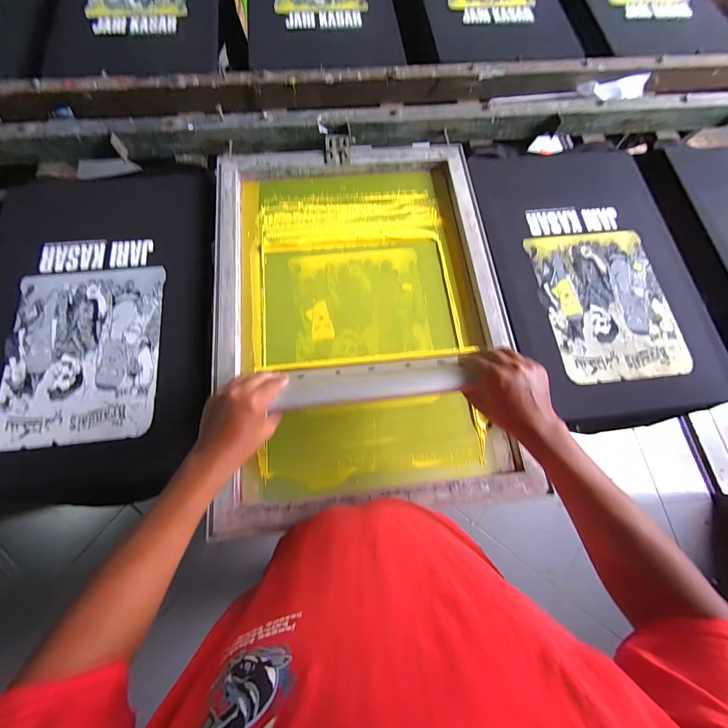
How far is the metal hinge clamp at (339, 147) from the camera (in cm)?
67.8
